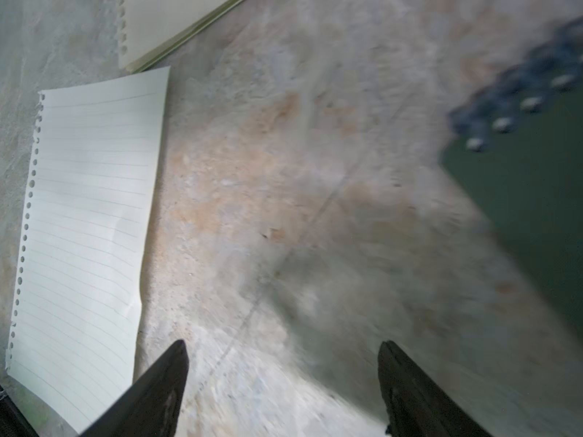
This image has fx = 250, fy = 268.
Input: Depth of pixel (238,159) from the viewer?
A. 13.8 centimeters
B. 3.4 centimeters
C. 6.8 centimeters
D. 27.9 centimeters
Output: A
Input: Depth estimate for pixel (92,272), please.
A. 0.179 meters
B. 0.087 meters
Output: A
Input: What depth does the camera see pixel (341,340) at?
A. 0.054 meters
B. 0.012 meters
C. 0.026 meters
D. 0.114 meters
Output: D
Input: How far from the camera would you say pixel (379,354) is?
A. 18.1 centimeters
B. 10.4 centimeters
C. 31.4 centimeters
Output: B
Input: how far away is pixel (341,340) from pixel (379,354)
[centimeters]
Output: 1.7 centimeters
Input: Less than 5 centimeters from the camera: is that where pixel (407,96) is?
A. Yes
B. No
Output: B
